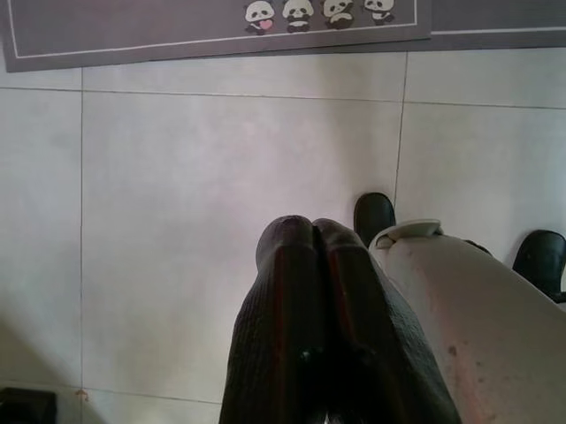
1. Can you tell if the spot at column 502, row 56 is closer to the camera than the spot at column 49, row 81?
Yep.
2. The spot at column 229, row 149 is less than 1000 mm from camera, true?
Yep.
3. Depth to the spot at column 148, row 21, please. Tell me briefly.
637 mm from the camera.
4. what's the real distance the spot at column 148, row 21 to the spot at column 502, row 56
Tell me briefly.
588 mm
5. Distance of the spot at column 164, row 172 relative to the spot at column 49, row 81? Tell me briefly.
Straight line: 268 mm.
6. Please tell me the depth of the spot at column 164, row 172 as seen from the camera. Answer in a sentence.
The spot at column 164, row 172 sits about 675 mm away.
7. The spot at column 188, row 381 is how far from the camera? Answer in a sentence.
It's 731 mm away.
